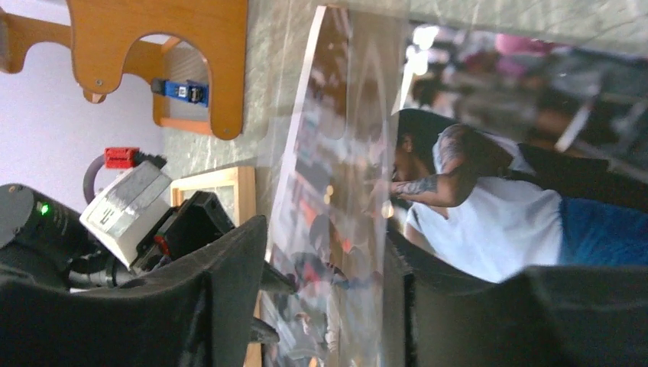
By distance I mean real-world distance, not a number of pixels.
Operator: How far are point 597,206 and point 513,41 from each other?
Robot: The distance is about 3.1 inches.
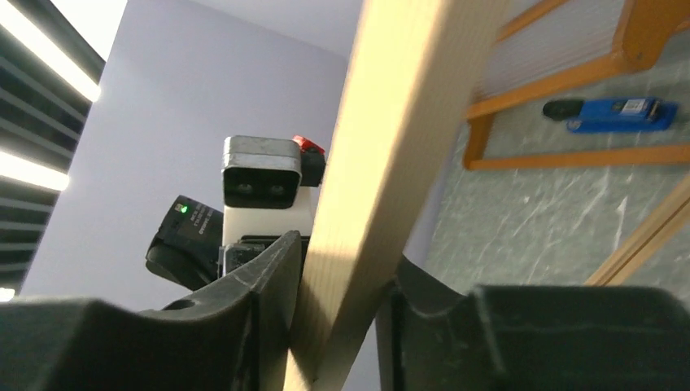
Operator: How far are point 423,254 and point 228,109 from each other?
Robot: The distance is about 24.0 inches.
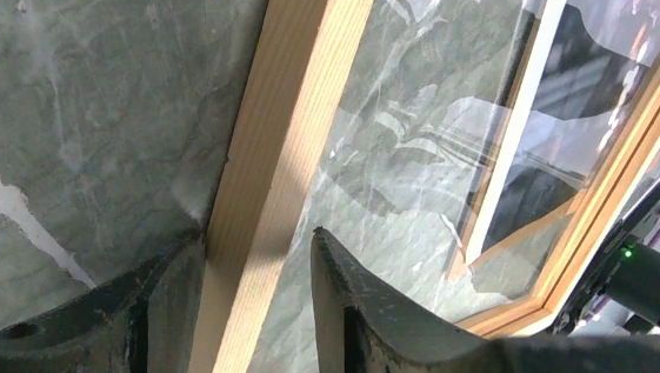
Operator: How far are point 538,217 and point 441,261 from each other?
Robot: The distance is about 3.7 inches.
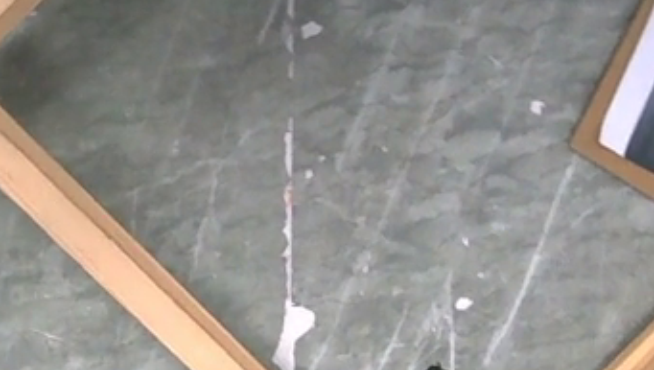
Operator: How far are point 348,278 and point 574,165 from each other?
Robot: The distance is about 4.7 inches.
